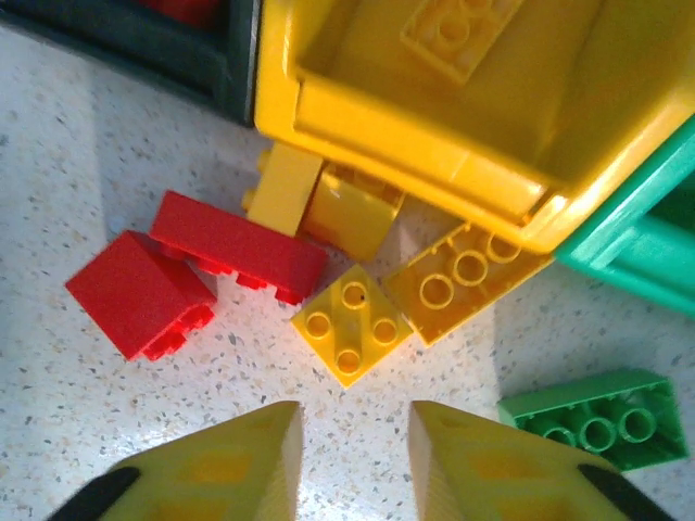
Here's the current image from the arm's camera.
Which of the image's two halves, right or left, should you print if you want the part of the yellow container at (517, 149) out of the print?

left

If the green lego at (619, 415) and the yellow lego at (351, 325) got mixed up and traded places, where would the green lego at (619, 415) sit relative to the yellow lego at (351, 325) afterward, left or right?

left

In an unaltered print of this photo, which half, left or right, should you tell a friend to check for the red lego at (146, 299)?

left

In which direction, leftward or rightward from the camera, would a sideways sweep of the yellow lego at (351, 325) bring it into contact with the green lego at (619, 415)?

rightward

